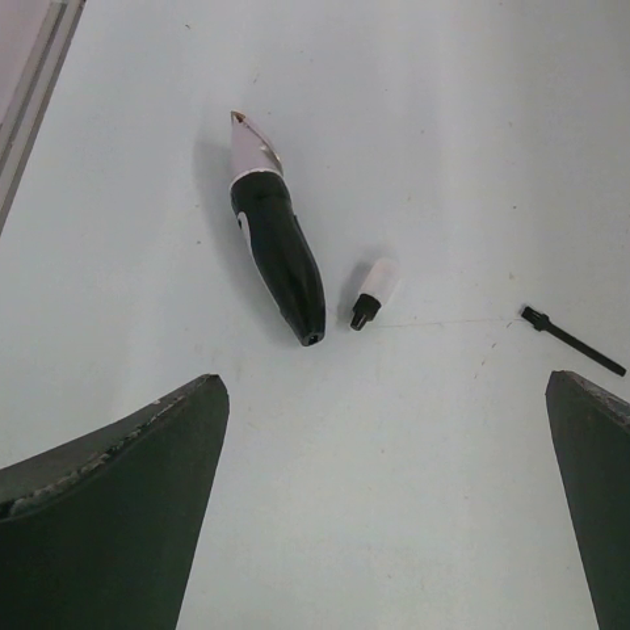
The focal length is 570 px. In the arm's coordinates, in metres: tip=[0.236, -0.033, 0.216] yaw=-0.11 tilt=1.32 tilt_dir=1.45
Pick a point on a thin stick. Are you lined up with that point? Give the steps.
Thin stick: at (571, 340)
Spot straight below the gripper: (375, 500)
Offset right in the picture ≈ 0.135 m
Offset up in the picture ≈ 0.106 m
Picture right, in the arm's axes = (cos(yaw), sin(yaw)) = (cos(-0.11), sin(-0.11)) = (0.994, -0.110)
Picture up, in the arm's axes = (-sin(yaw), cos(yaw)) = (0.110, 0.994)
Move = offset right × picture right + offset up × picture up = 0.135 × (0.994, -0.110) + 0.106 × (0.110, 0.994) = (0.146, 0.091) m
Target = tip + move = (0.236, -0.033) + (0.146, 0.091) = (0.382, 0.058) m
Length of the move = √(0.146² + 0.091²) = 0.172 m
Lined up (within 0.02 m)? 0.172 ≥ 0.02, so no
